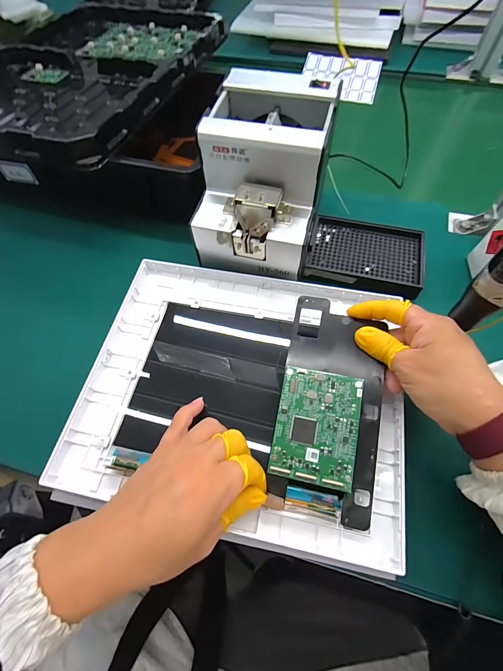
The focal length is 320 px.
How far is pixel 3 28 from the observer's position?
0.730 m

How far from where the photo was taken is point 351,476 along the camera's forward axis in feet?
0.863

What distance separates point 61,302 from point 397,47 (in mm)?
874

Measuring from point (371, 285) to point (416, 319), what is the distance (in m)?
0.125

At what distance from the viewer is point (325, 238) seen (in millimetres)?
410

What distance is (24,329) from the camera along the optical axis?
0.530 meters

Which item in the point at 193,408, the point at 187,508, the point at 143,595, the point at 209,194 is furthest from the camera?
the point at 143,595

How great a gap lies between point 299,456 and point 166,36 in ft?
2.431

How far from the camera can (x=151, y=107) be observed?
429mm

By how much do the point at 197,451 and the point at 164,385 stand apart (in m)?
2.355

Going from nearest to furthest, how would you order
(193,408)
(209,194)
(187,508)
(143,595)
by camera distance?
1. (187,508)
2. (193,408)
3. (209,194)
4. (143,595)

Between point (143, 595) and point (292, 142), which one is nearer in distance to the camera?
point (292, 142)

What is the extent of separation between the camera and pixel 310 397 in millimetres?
286

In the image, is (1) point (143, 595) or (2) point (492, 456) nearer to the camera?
(2) point (492, 456)

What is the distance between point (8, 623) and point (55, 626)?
0.023 meters

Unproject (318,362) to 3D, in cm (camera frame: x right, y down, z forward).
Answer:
(6.3, 2.6, 30.0)

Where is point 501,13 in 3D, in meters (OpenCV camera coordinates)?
(0.420, -0.541, 0.533)

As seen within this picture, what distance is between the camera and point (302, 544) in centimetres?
25.8

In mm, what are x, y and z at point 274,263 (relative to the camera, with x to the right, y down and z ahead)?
(25, -80, 355)

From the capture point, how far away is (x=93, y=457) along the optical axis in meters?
0.296

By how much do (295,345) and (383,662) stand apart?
0.423 m

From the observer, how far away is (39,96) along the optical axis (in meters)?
0.463
